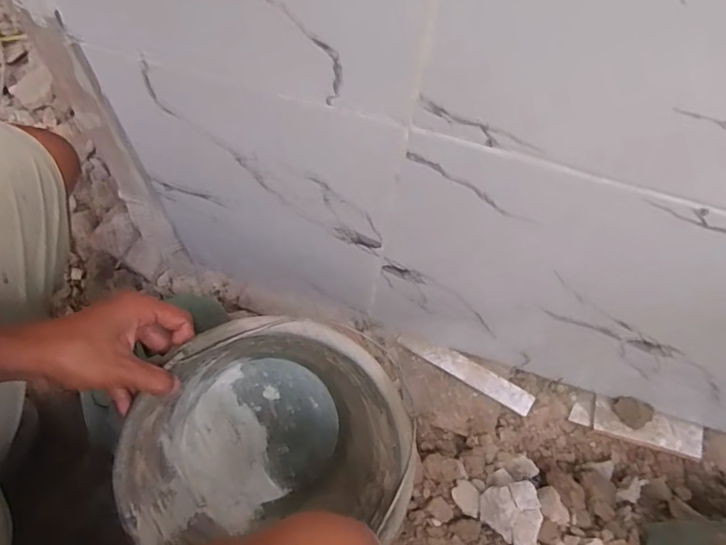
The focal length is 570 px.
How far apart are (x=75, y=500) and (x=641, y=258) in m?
0.647

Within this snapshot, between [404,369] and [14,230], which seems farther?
[404,369]

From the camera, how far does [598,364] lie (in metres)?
0.682

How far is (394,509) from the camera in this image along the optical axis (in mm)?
498

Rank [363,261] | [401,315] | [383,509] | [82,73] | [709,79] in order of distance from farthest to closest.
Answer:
[401,315] > [363,261] > [383,509] > [82,73] > [709,79]

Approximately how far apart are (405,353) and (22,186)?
1.605 feet

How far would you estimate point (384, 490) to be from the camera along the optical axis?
0.528 metres

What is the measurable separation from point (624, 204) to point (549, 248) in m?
0.089

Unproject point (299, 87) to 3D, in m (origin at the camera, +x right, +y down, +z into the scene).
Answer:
(-0.044, -0.125, 0.387)

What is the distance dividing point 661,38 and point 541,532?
53.5 centimetres

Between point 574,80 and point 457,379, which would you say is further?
point 457,379

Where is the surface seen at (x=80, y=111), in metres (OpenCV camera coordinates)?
(-0.260, -0.148, 0.510)

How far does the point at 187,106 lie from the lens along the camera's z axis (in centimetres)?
44.6

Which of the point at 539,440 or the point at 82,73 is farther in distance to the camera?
the point at 539,440

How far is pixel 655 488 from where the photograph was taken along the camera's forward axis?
0.715 meters

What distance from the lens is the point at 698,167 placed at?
0.352 metres

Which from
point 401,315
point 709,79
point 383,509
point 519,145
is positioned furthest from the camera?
point 401,315

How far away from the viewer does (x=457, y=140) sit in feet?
1.270

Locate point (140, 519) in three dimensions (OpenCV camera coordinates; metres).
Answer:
(-0.194, 0.216, 0.475)

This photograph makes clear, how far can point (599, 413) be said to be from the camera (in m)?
0.735

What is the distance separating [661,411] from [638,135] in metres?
0.510

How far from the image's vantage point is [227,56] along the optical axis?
38.7 cm

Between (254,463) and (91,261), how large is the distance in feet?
1.350
